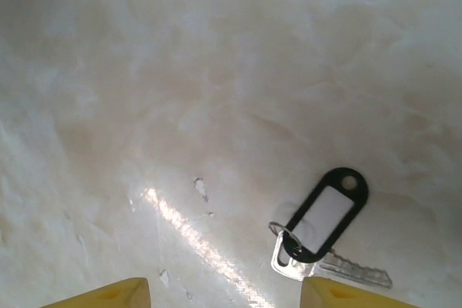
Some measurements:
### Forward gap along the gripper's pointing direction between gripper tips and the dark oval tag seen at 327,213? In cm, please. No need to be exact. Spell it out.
six centimetres

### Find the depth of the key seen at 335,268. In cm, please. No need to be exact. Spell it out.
fifteen centimetres

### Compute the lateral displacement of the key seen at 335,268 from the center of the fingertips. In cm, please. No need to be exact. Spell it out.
right five centimetres

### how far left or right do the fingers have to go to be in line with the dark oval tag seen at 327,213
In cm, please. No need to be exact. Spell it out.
right five centimetres

